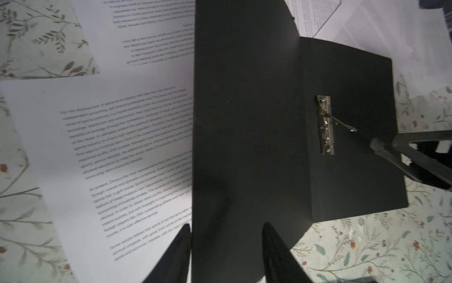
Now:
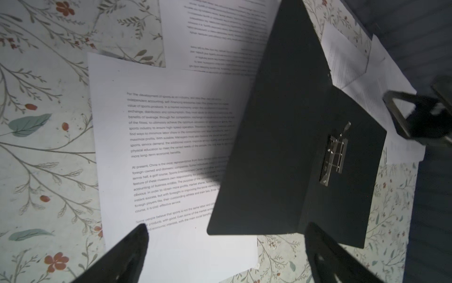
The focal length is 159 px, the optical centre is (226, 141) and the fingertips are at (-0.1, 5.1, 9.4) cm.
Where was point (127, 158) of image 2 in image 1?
[81, 182]
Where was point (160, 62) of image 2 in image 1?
[92, 69]
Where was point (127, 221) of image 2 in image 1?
[99, 250]
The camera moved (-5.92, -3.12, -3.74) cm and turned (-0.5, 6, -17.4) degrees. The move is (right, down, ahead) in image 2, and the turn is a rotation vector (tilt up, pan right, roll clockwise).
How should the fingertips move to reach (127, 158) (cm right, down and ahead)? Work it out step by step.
Match in image 1: (81, 182)
Lens distortion: small
With the camera's turn undone = (81, 182) rotated by (0.5, -6, 17.4) degrees = (41, 132)
Shift in x = 41 − 127 = -86 px
Pixels from centre = 41 − 226 = -185 px
Depth = (focal length × move right − pixels from centre × move ahead) ÷ shift = (159 × (-5.92) − (-185) × (-3.74)) ÷ (-86) = (-941.28 − 691.9) ÷ (-86) = -1633.18 ÷ (-86) = 19.0 cm
Right of the camera = (x − centre x) × depth ÷ focal length = (127 − 226) × 19.0 ÷ 159 = -11.8 cm
Down from the camera = (y − centre y) × depth ÷ focal length = (158 − 141) × 19.0 ÷ 159 = 2.0 cm
Offset = (right, down, depth) − fingertips = (-11.8, 2.0, 19.0) − (-0.1, 5.1, 9.4) = (-11.7, -3.1, 9.6) cm
If I closed now, would that point be between the fingertips? no
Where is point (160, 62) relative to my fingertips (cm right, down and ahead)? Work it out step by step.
Match in image 1: (92, 69)
Lens distortion: small
With the camera's turn undone = (92, 69) rotated by (0.5, -6, 17.4) degrees = (92, 17)
Shift in x = 92 − 160 = -68 px
Pixels from centre = 92 − 226 = -134 px
Depth = (focal length × move right − pixels from centre × move ahead) ÷ shift = (159 × (-5.92) − (-134) × (-3.74)) ÷ (-68) = (-941.28 − 501.16) ÷ (-68) = -1442.44 ÷ (-68) = 21.2 cm
Right of the camera ≈ -8.8 cm
Down from the camera ≈ -9.9 cm
Offset = (right, down, depth) − fingertips = (-8.8, -9.9, 21.2) − (-0.1, 5.1, 9.4) = (-8.7, -15.0, 11.8) cm
If I closed now, would that point be between the fingertips? no
